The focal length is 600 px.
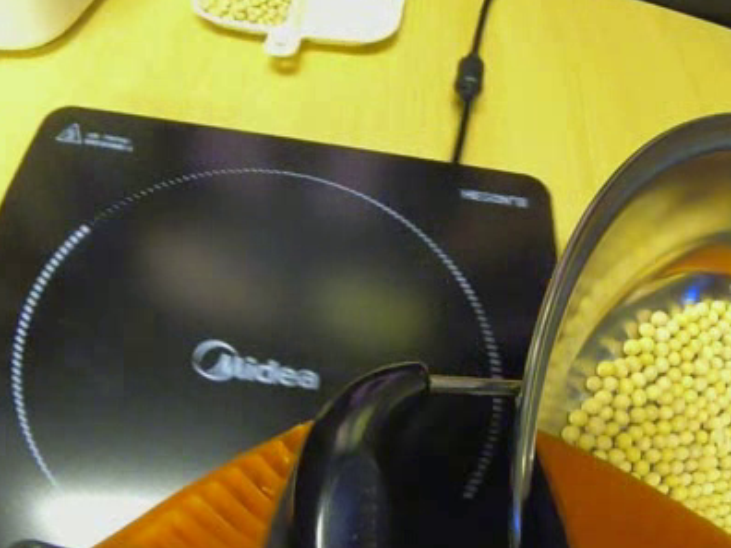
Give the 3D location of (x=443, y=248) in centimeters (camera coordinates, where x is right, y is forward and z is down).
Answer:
(3.6, 26.7, -1.3)

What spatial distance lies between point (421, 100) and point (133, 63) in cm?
19.7

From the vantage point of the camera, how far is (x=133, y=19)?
368mm

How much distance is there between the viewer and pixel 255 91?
353mm

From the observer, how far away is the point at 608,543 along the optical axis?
0.090 metres

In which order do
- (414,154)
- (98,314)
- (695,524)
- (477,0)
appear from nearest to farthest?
1. (695,524)
2. (98,314)
3. (414,154)
4. (477,0)

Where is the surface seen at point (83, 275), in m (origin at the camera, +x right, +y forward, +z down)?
(-0.121, 0.235, 0.005)

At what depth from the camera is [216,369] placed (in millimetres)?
226

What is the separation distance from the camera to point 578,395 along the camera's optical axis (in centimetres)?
20.0

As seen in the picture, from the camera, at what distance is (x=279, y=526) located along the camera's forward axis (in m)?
0.106

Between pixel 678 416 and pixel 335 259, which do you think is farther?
pixel 335 259

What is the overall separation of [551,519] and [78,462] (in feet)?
0.580

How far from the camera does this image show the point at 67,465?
197 millimetres

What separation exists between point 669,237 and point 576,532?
146 mm

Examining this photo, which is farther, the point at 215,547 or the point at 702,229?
the point at 702,229

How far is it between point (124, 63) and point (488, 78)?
255 mm

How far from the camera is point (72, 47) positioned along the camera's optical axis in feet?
1.137
